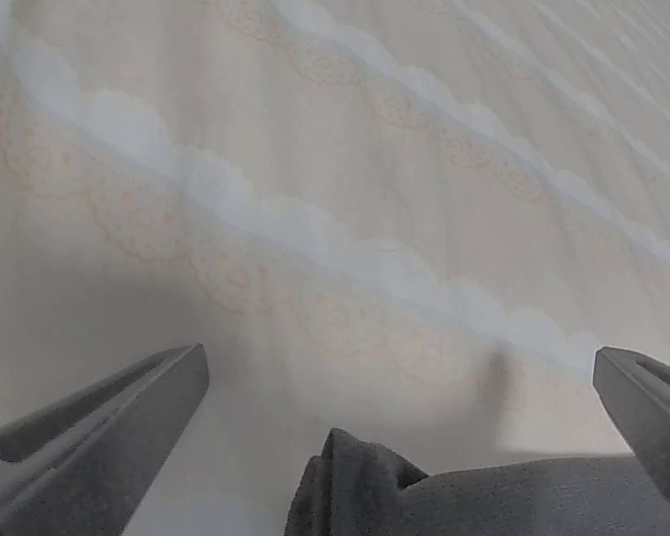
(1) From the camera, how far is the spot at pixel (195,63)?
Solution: 11.1 cm
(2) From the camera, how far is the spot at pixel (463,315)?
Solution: 12.6 cm
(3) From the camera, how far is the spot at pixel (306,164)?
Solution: 11.8 cm
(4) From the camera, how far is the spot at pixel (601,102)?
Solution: 21.5 cm
